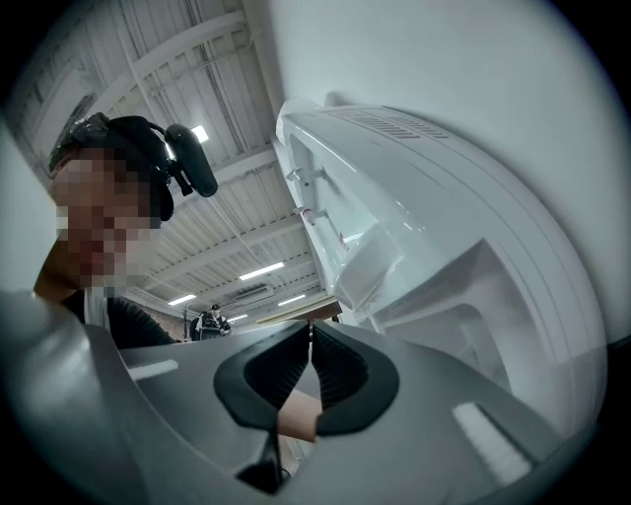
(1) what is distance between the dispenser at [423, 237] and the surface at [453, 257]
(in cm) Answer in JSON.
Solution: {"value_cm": 2.0}
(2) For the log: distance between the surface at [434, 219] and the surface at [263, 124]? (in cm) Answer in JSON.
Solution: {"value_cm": 241.8}
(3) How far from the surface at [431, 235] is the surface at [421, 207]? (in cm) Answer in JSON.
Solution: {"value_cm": 2.1}
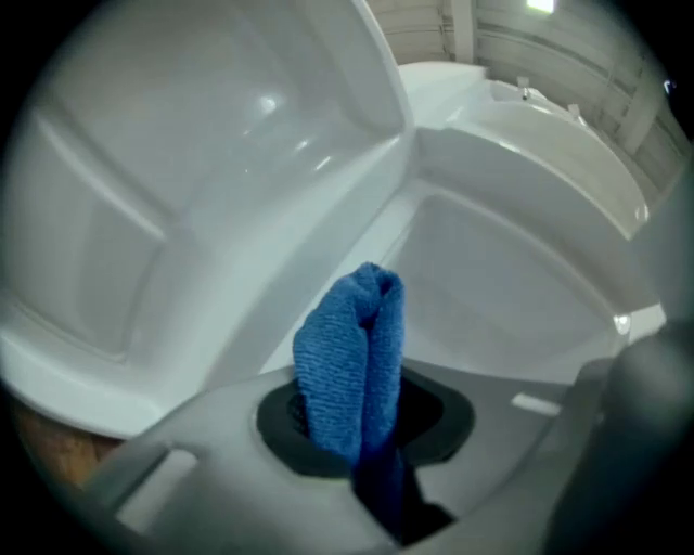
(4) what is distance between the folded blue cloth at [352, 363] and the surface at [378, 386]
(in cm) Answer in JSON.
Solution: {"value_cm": 1.7}
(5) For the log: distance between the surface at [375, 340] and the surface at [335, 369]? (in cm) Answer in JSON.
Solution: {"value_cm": 2.3}
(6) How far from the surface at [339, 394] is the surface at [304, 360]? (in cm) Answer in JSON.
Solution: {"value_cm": 2.1}
